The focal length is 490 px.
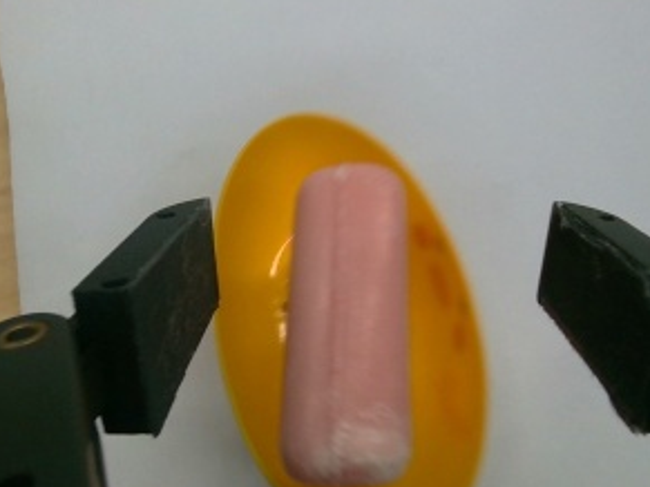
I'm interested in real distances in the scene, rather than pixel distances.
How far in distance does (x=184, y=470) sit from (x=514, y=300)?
135mm

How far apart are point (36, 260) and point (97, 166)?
0.044 m

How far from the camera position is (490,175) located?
0.211m

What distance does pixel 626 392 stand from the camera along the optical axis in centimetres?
8.0

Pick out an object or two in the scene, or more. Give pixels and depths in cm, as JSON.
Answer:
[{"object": "pink sausage", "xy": [345, 320], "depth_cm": 11.7}, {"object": "yellow oval dish", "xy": [445, 345], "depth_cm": 14.0}]

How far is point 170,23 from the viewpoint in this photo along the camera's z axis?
0.234m

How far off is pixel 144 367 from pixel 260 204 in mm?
86

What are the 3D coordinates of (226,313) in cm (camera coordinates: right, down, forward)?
(-3.0, 2.1, 14.9)

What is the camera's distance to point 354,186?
0.130 m

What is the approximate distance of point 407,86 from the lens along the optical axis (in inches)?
8.94

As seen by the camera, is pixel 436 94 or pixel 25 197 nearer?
pixel 25 197

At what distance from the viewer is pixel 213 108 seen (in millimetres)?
217

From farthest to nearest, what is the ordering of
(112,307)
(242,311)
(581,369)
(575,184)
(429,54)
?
(429,54) > (575,184) > (581,369) > (242,311) > (112,307)

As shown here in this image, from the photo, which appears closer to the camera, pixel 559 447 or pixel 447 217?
pixel 559 447

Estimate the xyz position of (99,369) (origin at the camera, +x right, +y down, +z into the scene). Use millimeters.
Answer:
(-35, 20, 78)

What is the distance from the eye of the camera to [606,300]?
0.279 feet

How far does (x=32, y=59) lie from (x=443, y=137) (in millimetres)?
187

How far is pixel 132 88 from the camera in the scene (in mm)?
219
